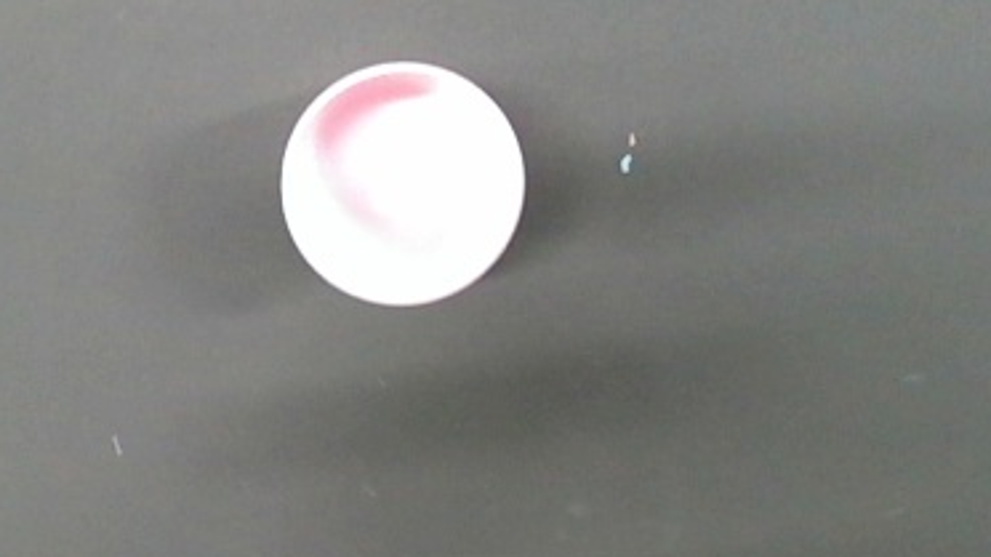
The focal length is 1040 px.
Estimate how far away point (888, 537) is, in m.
0.47
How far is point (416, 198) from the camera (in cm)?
40.0
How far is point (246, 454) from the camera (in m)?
0.44
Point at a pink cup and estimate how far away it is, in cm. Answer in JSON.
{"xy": [406, 182], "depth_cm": 39.8}
